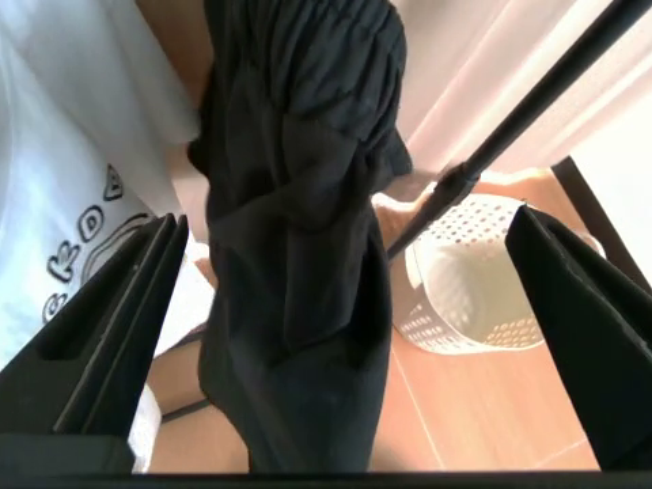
The surface at (125,163) or the surface at (400,193), farther from camera? surface at (400,193)
The surface at (499,395) or the surface at (75,125), farther from camera? surface at (499,395)
The surface at (548,459) or the surface at (493,101), farther from camera? surface at (548,459)
What's the distance from my viewpoint to the surface at (586,101) in m? 1.23
If you measured straight from the surface at (493,101) to the surface at (548,459) with a ruler, what would you get in m? 0.99
